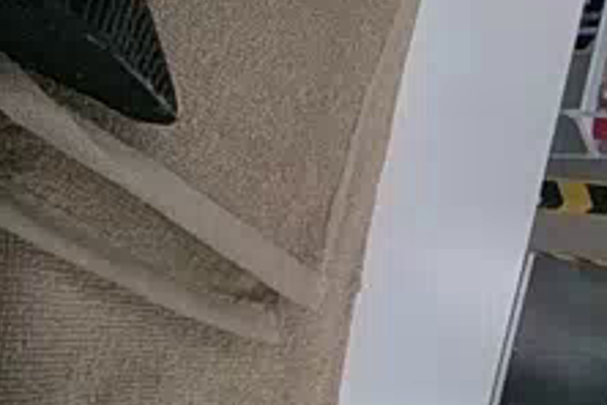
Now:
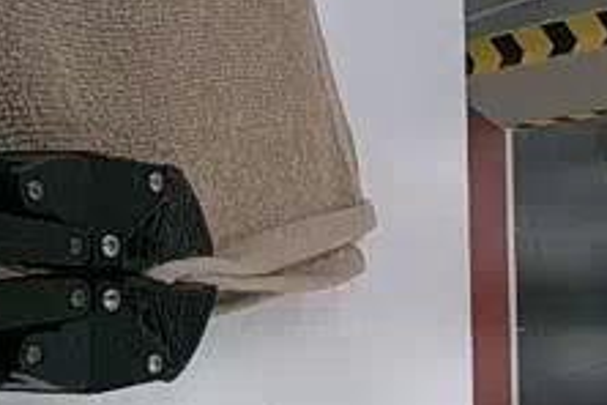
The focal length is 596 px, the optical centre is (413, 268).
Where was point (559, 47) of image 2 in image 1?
[597, 208]
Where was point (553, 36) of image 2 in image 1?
[594, 197]
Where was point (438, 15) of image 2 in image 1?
[484, 355]
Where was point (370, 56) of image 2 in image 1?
out of view
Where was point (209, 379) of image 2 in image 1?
out of view
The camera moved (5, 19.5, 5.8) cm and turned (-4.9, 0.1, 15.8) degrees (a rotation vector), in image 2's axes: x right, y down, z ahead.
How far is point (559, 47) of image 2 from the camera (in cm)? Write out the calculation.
Same point in image 1: (597, 208)
Lens distortion: small
With the camera's turn undone = (597, 208) rotated by (4.9, -0.1, -15.8) degrees = (568, 108)
Parallax in y = 108 - 47 = 61 px
Pixels from centre = 108 - 268 = -160 px
Depth = (focal length * move down - pixels from centre * move ahead) / parallax = (596 * 19.5 - (-160) * 5.8) / 61 = (11622 - (-928)) / 61 = 12550 / 61 = 205.7 cm
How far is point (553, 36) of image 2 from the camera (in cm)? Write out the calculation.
Same point in image 1: (594, 197)
Lens distortion: small
With the camera's turn undone = (594, 197) rotated by (4.9, -0.1, -15.8) degrees = (562, 98)
Parallax in y = 98 - 36 = 62 px
Pixels from centre = 98 - 268 = -170 px
Depth = (focal length * move down - pixels from centre * move ahead) / parallax = (596 * 19.5 - (-170) * 5.8) / 62 = (11622 - (-986)) / 62 = 12608 / 62 = 203.4 cm
